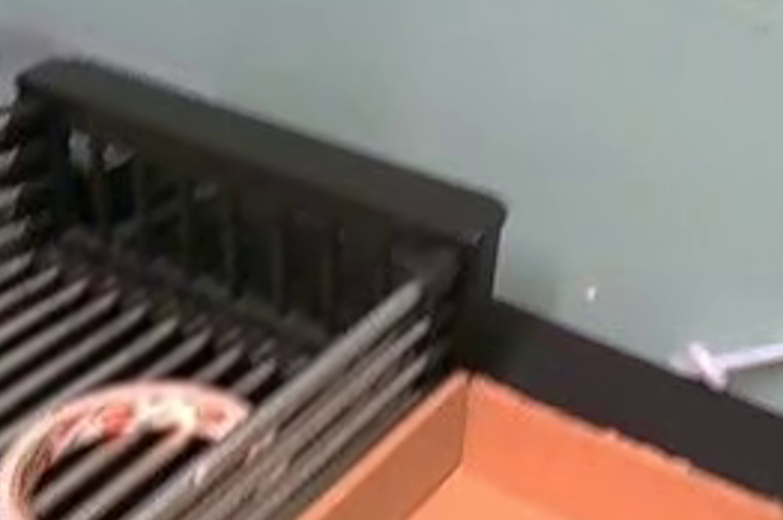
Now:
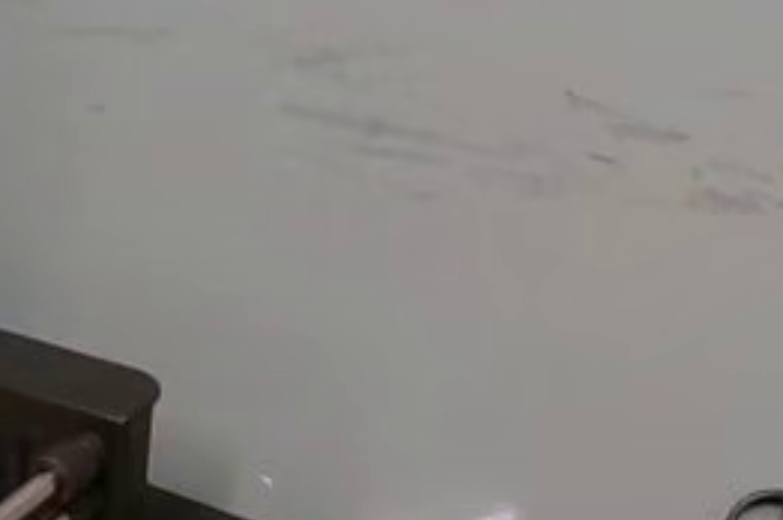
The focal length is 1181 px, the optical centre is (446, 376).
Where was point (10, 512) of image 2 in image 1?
[383, 317]
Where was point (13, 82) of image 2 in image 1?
out of view
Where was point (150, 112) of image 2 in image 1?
out of view
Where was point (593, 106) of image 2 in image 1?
out of view
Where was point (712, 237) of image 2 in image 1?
out of view
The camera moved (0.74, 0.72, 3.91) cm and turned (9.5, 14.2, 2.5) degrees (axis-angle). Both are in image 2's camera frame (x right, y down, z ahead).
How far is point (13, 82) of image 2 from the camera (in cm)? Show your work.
In image 1: out of view, so can't triangulate
Estimated depth: about 44.3 cm
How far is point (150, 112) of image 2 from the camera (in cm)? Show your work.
In image 1: out of view, so can't triangulate
Estimated depth: about 42.6 cm
